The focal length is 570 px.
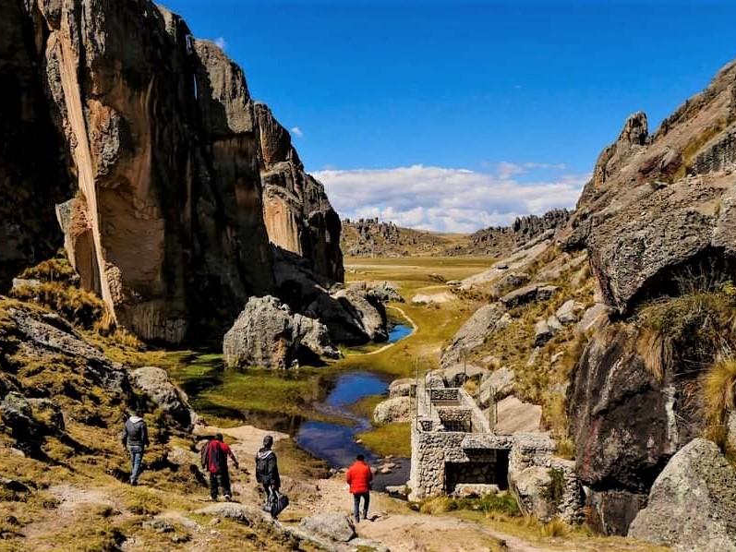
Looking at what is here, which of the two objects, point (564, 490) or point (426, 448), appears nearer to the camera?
point (564, 490)

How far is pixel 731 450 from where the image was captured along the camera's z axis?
46.7 ft

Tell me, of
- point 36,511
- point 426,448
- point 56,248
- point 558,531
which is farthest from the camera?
point 56,248

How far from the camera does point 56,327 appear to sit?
2933cm

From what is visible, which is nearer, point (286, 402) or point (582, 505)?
point (582, 505)

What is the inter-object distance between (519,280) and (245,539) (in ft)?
160

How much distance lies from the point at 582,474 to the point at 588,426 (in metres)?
1.54

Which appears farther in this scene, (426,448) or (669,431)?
(426,448)

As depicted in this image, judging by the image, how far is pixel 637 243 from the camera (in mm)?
17581

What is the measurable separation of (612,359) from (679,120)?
42248 mm

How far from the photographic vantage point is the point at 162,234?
67.5 meters

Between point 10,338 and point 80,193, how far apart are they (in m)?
47.2

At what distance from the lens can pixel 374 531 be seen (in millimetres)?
18191

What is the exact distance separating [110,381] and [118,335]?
134 ft

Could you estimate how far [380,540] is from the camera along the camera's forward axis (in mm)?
16927

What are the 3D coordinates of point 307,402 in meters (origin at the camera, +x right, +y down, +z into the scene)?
(-5.02, 10.59, 47.63)

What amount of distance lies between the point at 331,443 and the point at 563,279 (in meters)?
22.9

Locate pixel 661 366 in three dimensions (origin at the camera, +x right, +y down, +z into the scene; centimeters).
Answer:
(834, 258, 1635)

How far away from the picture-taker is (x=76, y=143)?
64.5m

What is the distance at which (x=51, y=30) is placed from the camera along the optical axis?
6403 cm

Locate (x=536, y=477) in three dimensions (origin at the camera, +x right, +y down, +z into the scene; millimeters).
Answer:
(5670, 6776, 19270)

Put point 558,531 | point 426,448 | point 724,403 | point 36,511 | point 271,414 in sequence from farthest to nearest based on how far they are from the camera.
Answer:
point 271,414 → point 426,448 → point 558,531 → point 724,403 → point 36,511

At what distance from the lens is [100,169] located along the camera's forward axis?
60673 mm
